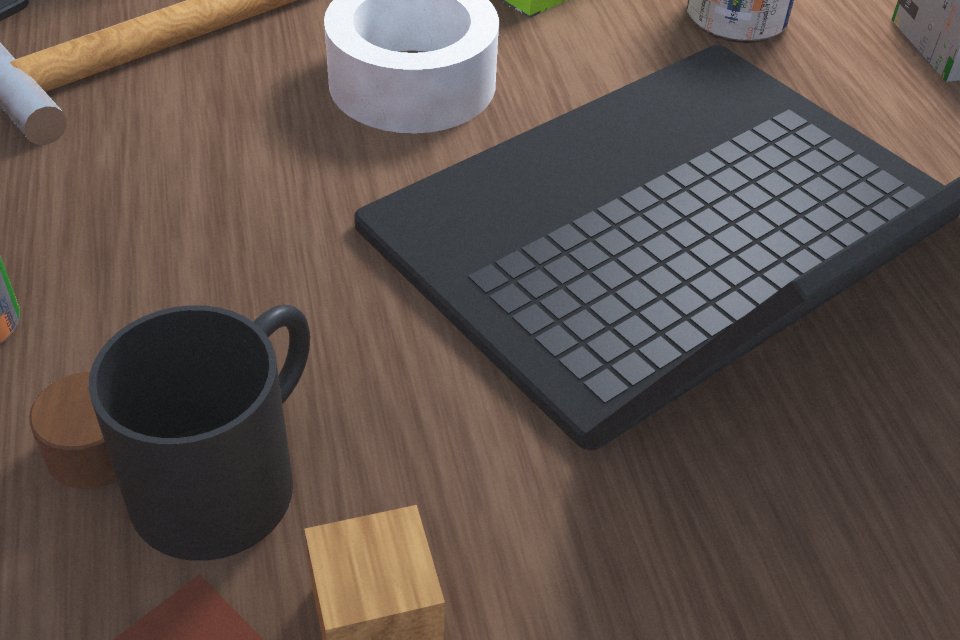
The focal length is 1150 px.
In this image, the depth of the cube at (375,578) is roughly 45.6 cm.
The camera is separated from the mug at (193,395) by 54.1 cm.
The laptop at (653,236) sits 65.5 cm from the camera.
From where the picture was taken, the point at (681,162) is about 70.3 cm away.
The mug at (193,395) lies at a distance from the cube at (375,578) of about 14.3 cm.
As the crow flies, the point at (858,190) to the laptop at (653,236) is 13.6 cm.
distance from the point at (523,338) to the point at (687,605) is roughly 16.3 cm
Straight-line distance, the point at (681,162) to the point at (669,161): 0.7 cm.
